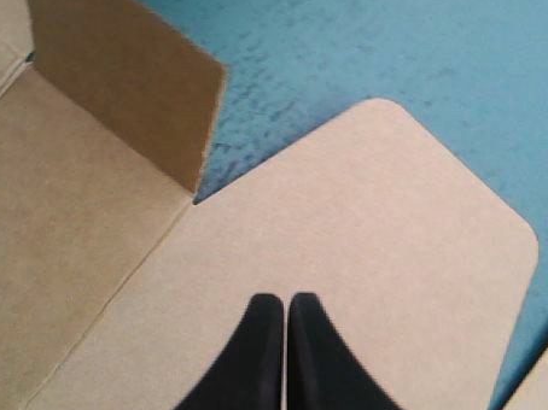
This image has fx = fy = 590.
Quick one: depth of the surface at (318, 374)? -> 9cm
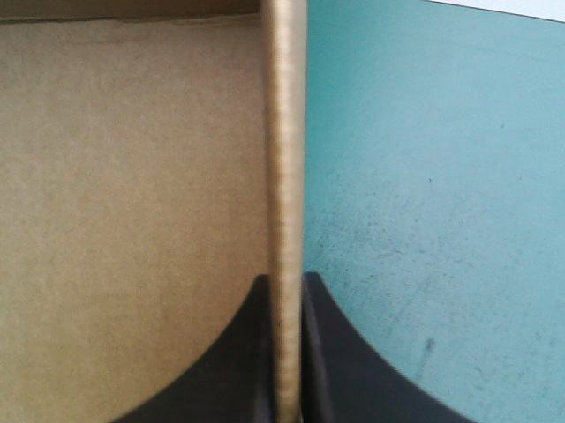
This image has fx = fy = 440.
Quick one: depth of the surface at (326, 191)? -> 42cm
